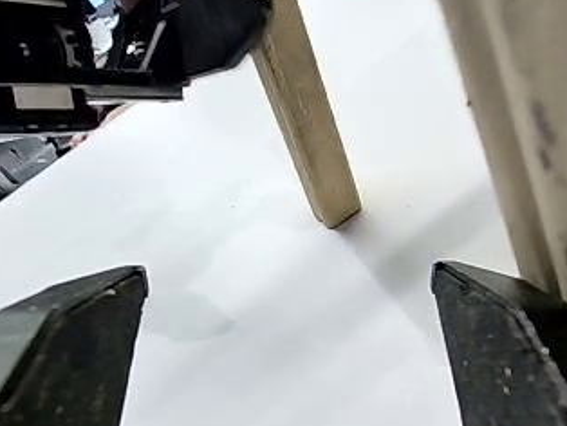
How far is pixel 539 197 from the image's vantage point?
0.236ft

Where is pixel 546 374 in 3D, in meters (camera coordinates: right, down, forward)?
(0.030, 0.018, 0.062)

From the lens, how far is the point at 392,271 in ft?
0.702

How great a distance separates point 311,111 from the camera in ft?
0.774

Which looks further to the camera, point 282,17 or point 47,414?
point 282,17

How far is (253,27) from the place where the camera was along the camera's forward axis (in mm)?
210

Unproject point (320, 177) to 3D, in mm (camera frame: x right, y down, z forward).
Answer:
(17, -16, 249)

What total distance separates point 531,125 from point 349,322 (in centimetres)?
14.9

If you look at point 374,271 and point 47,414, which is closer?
point 47,414

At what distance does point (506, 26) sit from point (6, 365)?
6.9cm

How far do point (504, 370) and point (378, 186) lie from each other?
19.4 cm

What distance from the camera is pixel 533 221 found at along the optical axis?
2.98 inches

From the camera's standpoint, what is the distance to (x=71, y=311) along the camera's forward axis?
0.072 m

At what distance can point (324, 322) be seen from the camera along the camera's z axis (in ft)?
0.704

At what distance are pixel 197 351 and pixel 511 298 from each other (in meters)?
0.192

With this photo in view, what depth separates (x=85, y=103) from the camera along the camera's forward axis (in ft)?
0.736

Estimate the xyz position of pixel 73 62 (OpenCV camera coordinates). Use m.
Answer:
(-0.085, -0.061, 0.226)

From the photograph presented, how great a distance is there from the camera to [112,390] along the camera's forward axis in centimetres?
8.5
